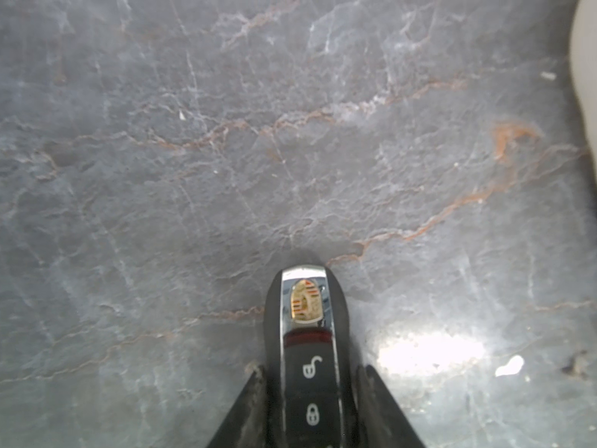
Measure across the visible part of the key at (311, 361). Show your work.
True size ≈ 2.6 cm
Edges: (266, 363), (348, 361)
Size in pixels = √((348 - 266)² + (363 - 361)²) = 82 px
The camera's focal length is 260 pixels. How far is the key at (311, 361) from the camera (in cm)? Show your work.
Distance from the camera = focal length × true size / size in pixels = 260 × 2.6 / 82 = 8.2 cm
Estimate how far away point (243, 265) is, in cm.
9.5
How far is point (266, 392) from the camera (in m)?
0.082
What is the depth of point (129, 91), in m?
0.091
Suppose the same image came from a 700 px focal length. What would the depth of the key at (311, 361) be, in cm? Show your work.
Distance from the camera = focal length × true size / size in pixels = 700 × 2.6 / 82 = 22.2 cm
